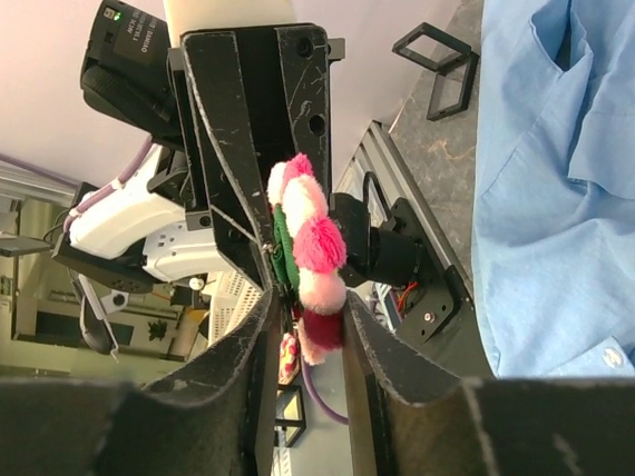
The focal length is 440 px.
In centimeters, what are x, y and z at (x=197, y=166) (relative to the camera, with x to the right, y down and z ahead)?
(-5.9, -3.6, 21.6)

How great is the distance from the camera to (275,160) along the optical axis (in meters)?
0.198

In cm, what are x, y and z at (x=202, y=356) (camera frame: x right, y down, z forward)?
(-2.4, 2.5, 9.0)

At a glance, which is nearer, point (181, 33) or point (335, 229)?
point (335, 229)

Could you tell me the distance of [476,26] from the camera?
52.7 cm

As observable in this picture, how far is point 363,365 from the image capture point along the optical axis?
8.6 cm

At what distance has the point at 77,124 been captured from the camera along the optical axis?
0.660m

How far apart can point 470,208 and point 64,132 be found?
1.989 ft

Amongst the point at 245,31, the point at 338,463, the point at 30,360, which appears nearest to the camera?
the point at 245,31

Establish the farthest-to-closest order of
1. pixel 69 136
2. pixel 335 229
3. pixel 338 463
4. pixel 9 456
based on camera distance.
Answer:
1. pixel 69 136
2. pixel 338 463
3. pixel 335 229
4. pixel 9 456

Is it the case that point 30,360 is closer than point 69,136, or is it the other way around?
point 69,136

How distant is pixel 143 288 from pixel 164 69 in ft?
1.105

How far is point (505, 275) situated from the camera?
1.145 ft

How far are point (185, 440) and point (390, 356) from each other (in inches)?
1.97

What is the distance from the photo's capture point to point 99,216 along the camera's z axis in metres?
0.420

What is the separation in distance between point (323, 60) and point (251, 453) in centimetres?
15.7

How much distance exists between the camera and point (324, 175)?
0.182 m

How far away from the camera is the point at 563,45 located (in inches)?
14.66

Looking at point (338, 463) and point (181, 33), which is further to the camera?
point (338, 463)

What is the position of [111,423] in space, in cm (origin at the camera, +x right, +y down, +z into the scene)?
(-1.6, 1.4, 3.3)

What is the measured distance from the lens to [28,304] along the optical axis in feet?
15.284

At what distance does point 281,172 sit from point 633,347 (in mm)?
251
